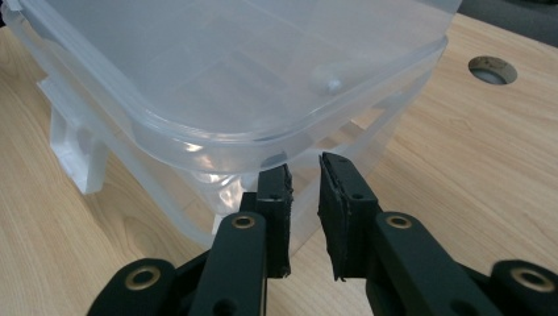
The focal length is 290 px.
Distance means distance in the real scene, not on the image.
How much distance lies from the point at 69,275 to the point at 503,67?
0.47 m

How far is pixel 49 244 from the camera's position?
9.00 inches

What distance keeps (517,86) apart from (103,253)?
430 mm

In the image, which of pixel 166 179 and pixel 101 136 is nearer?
pixel 101 136

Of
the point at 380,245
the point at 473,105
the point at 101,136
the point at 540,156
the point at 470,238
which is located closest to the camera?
the point at 380,245

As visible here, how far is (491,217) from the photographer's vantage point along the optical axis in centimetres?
22.5

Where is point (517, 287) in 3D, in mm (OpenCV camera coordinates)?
(45, 24, 53)

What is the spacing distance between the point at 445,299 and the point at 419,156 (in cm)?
23.6

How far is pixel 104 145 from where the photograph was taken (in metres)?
0.19

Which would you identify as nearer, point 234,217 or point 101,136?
point 234,217

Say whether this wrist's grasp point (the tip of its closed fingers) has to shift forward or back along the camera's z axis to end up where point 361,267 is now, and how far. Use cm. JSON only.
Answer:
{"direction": "back", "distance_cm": 3.3}

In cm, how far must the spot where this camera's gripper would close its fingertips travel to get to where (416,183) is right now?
17.2

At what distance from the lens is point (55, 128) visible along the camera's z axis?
0.22m

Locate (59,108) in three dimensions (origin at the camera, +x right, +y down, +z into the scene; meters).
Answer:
(-0.139, -0.031, 0.181)

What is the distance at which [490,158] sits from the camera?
255 mm

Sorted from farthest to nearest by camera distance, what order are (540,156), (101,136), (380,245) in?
(540,156)
(101,136)
(380,245)

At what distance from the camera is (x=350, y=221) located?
2.98 inches

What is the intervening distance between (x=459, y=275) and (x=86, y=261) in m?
0.25

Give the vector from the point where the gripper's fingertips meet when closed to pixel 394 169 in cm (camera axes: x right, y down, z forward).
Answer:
(9.4, 0.4, 14.1)

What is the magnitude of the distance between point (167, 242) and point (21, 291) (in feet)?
0.35

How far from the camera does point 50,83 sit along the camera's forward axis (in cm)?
19.1

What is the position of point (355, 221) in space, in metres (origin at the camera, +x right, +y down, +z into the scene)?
(0.021, 0.017, 0.076)

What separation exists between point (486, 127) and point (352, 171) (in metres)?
0.26

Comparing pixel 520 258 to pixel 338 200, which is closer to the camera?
pixel 338 200

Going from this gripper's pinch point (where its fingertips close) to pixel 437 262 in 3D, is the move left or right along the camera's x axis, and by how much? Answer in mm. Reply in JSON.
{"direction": "right", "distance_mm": 23}

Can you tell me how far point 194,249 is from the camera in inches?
8.73

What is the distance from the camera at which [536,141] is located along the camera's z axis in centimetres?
26.4
